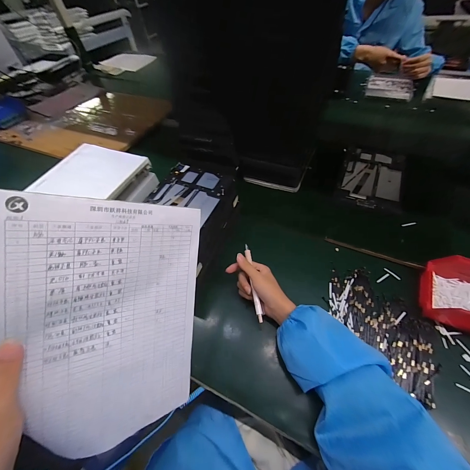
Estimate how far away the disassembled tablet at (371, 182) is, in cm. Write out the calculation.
Edges: (340, 177), (400, 188)
Actual size ≈ 15.9 cm
Size in pixels = √((400 - 340)² + (188 - 177)²) = 61 px
Focal length ≈ 230 px
Depth = focal length × actual size / size in pixels = 230 × 15.9 / 61 = 60.0 cm
